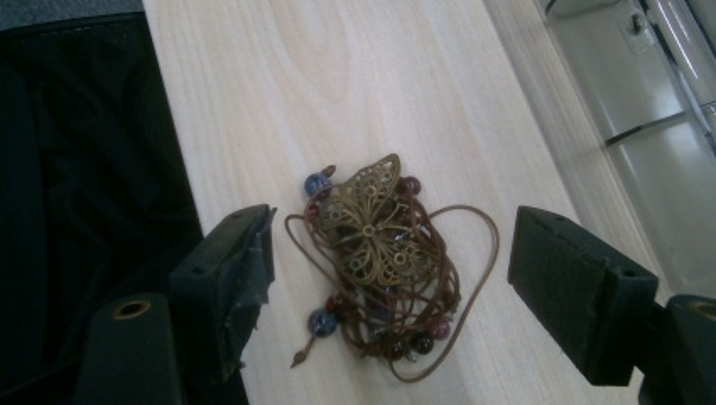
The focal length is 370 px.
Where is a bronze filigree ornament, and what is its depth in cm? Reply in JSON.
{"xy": [377, 238], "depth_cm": 12.4}
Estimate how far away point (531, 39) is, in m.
0.15
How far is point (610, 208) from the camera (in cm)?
14.4
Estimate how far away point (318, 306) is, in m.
0.13
